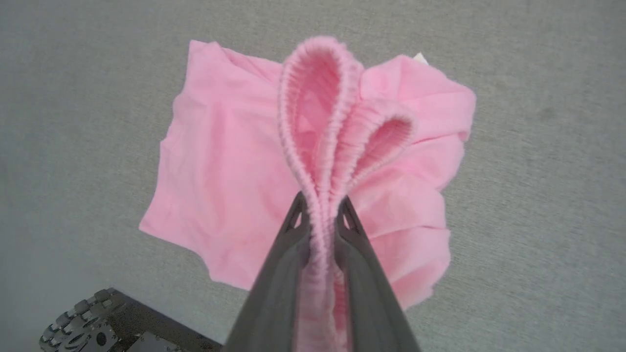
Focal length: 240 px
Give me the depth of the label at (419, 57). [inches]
7.3
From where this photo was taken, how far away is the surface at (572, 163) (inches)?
6.2
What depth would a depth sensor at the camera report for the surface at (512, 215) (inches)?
6.2
